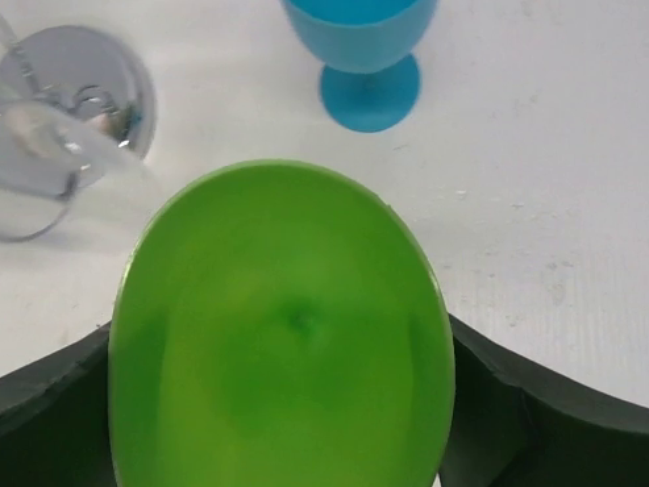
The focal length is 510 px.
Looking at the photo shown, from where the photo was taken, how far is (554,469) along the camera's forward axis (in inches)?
2.73

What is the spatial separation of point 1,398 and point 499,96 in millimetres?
369

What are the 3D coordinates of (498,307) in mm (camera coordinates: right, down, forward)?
(119, 44, 359)

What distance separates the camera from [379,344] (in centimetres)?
12.7

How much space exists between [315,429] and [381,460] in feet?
0.065

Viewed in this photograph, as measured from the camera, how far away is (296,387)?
13.5 cm

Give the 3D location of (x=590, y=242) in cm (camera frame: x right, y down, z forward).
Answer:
(18.0, 0.0, 35.7)

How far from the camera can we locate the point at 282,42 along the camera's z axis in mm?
396

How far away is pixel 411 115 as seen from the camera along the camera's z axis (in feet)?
1.244

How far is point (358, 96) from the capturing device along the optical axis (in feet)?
1.250

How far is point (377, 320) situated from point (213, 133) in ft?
0.993

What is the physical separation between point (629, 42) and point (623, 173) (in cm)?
9.2

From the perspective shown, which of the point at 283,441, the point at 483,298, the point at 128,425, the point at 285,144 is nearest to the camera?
the point at 128,425

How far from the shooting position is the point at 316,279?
0.440 ft

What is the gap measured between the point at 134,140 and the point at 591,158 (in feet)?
1.087

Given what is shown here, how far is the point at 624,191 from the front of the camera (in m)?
0.359

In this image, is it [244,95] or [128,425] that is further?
[244,95]

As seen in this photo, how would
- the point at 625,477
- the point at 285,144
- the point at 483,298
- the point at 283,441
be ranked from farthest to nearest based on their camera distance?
the point at 285,144 > the point at 483,298 > the point at 283,441 > the point at 625,477

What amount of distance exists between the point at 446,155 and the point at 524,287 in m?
0.106

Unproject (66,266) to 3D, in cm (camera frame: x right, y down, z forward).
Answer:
(-20.6, 1.8, 39.6)

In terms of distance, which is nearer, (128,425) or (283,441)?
(128,425)

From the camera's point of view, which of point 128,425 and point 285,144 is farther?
point 285,144

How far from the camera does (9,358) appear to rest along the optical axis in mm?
392
